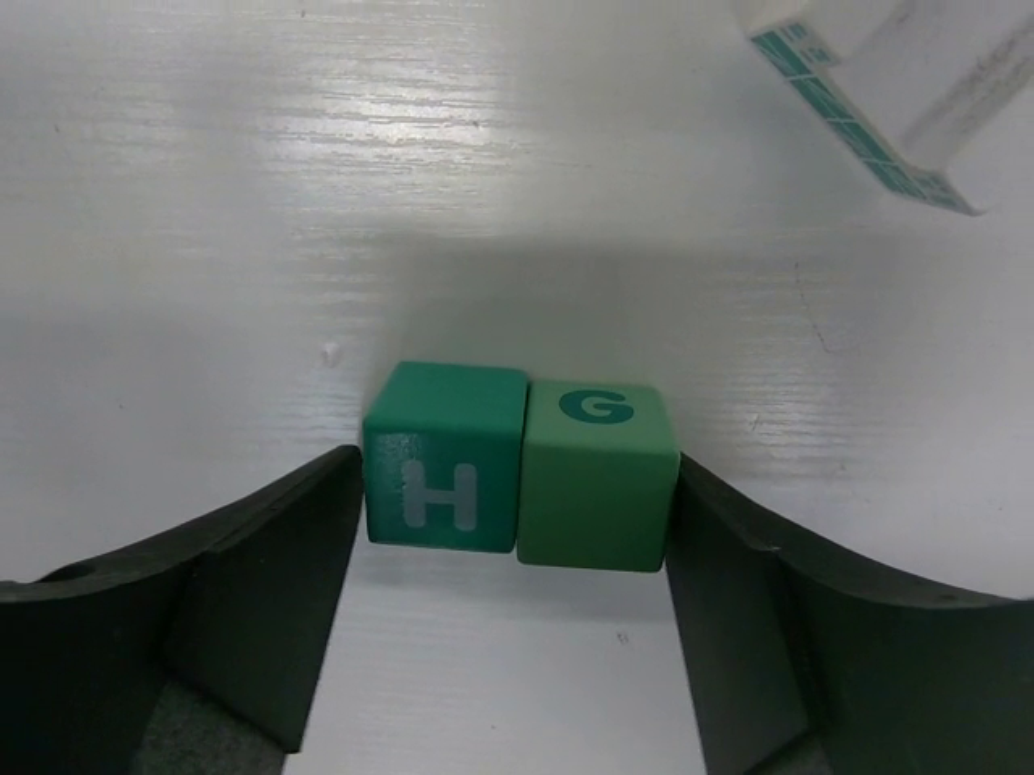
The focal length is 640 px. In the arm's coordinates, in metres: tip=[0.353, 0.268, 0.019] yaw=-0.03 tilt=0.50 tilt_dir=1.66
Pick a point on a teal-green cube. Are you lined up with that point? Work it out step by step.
Teal-green cube: at (443, 427)
Where the gripper would land: (506, 464)
Error right in the image ~ -0.009 m
Error up in the image ~ 0.022 m
Image right, in the arm's axes = (cos(yaw), sin(yaw)) = (cos(-0.03), sin(-0.03)) = (1.000, -0.030)
Image up, in the arm's axes = (-sin(yaw), cos(yaw)) = (0.030, 1.000)
Move = error right * image right + error up * image up = -0.009 * (1.000, -0.030) + 0.022 * (0.030, 1.000) = (-0.008, 0.022) m
Target = tip + move = (0.353, 0.268) + (-0.008, 0.022) = (0.345, 0.290) m
Length of the move = sqrt((-0.008)**2 + 0.022**2) = 0.023 m
Lined up (within 0.02 m)? 0.023 >= 0.02, so no
